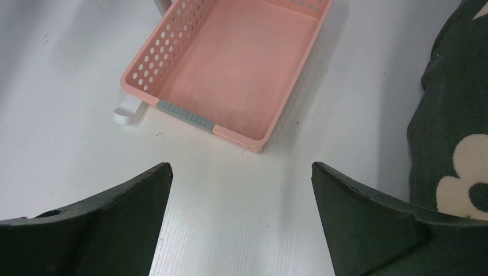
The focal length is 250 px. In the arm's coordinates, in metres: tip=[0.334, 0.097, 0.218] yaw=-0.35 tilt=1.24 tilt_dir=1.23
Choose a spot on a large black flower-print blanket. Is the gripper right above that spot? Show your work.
Large black flower-print blanket: at (448, 126)
Going straight down, the gripper lands at: (249, 201)
Gap right in the image ≈ 0.194 m
Gap up in the image ≈ 0.055 m
Image right, in the arm's axes = (cos(yaw), sin(yaw)) = (cos(-0.35), sin(-0.35)) = (0.939, -0.343)
Image up, in the arm's axes = (-sin(yaw), cos(yaw)) = (0.343, 0.939)
Move = gap right × image right + gap up × image up = 0.194 × (0.939, -0.343) + 0.055 × (0.343, 0.939) = (0.201, -0.015) m
Target = tip + move = (0.334, 0.097) + (0.201, -0.015) = (0.535, 0.082) m
Length of the move = √(0.201² + (-0.015)²) = 0.202 m
Lined up (within 0.02 m)? 0.202 ≥ 0.02, so no
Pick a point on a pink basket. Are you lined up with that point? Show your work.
Pink basket: at (214, 69)
Going straight down, the gripper lands at: (249, 201)
Gap right in the image ≈ -0.054 m
Gap up in the image ≈ 0.213 m
Image right, in the arm's axes = (cos(yaw), sin(yaw)) = (cos(-0.35), sin(-0.35)) = (0.939, -0.343)
Image up, in the arm's axes = (-sin(yaw), cos(yaw)) = (0.343, 0.939)
Move = gap right × image right + gap up × image up = -0.054 × (0.939, -0.343) + 0.213 × (0.343, 0.939) = (0.022, 0.219) m
Target = tip + move = (0.334, 0.097) + (0.022, 0.219) = (0.356, 0.316) m
Length of the move = √(0.022² + 0.219²) = 0.220 m
Lined up (within 0.02 m)? 0.220 ≥ 0.02, so no
